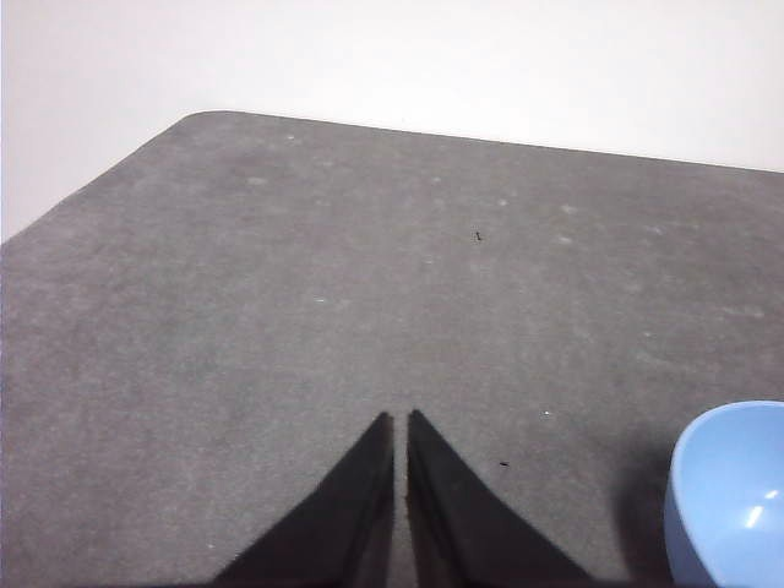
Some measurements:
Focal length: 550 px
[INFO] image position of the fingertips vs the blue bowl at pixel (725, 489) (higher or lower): higher
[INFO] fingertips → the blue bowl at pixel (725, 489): 19.3 cm
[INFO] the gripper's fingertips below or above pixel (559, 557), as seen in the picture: above
